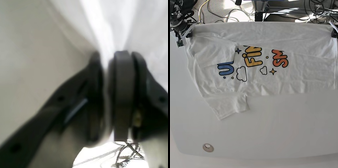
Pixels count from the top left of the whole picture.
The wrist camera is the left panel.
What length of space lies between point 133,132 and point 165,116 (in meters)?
0.030

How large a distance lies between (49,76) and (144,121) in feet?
0.210

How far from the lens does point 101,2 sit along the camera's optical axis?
105 mm

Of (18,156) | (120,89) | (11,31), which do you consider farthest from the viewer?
(11,31)

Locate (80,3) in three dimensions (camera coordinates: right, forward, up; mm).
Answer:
(-1, 105, 40)

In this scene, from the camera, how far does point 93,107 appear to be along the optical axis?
0.096 metres

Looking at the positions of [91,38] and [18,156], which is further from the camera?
[91,38]

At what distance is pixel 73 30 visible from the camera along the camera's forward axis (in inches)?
4.50

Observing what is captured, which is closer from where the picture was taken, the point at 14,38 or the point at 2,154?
the point at 2,154

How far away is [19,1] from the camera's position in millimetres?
121

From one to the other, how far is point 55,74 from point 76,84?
35mm

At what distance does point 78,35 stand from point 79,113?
4.8cm

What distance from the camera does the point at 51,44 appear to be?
0.407 feet

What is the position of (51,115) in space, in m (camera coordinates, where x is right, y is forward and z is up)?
(-0.011, 0.078, -0.011)

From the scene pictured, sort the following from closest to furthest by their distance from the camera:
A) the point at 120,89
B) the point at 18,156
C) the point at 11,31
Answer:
the point at 18,156 → the point at 120,89 → the point at 11,31

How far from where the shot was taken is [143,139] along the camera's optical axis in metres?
0.095

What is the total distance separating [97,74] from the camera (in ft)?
0.315

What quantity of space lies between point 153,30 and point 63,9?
0.157 feet

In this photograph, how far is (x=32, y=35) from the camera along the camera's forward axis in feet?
0.410

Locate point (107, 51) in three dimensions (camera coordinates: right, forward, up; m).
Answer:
(0.012, 0.108, 0.017)

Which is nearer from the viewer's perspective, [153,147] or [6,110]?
[153,147]

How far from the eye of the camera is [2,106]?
14.0 cm

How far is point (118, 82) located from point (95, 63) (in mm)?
16
